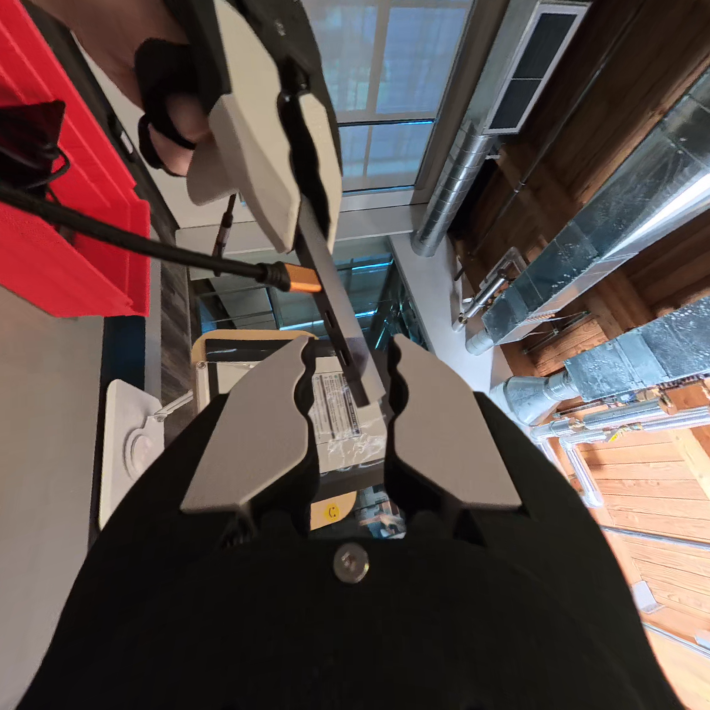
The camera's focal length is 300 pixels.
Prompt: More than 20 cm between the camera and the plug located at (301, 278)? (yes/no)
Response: no

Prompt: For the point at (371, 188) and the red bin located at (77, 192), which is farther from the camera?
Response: the point at (371, 188)

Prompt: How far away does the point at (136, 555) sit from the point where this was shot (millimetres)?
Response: 55 mm

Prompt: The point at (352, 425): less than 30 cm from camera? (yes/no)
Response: no

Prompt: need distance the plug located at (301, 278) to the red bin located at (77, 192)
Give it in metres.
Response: 0.517 m

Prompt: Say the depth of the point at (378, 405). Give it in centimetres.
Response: 57.9 cm

